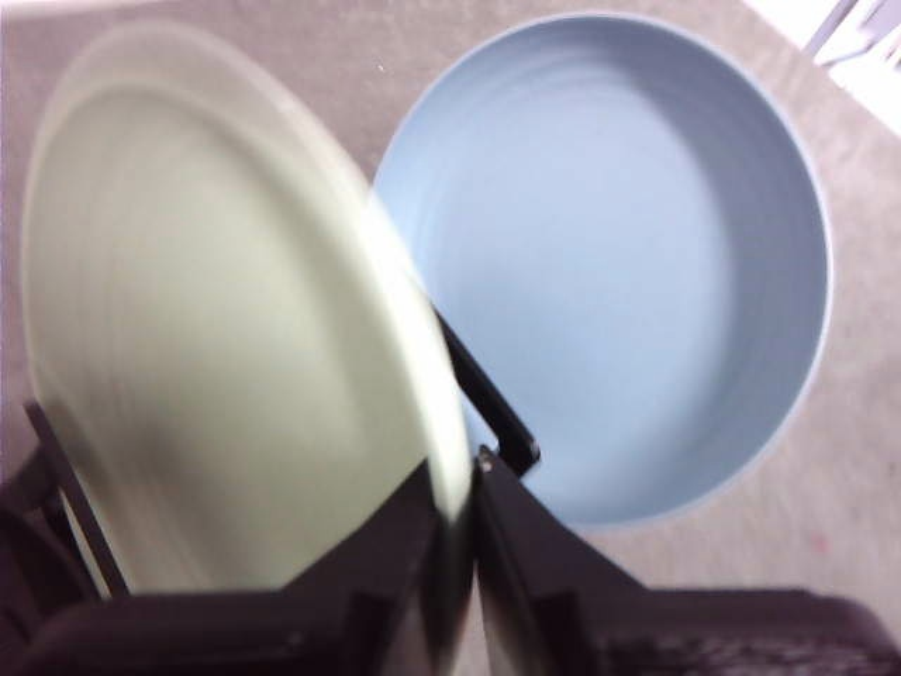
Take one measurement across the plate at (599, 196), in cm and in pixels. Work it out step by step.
Physical size ≈ 18.2 cm
Opposite edges: (516, 29), (741, 466)
Apparent size = sqrt((741 - 516)^2 + (466 - 29)^2) = 492 px
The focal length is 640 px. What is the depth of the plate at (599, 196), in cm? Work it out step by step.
Distance = focal length * physical size / apparent size = 640 * 18.2 / 492 = 23.7 cm
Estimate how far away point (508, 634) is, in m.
0.086
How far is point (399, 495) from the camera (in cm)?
10.7
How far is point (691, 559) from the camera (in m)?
0.324
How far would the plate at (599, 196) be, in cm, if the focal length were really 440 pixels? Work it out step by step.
Distance = focal length * physical size / apparent size = 440 * 18.2 / 492 = 16.3 cm
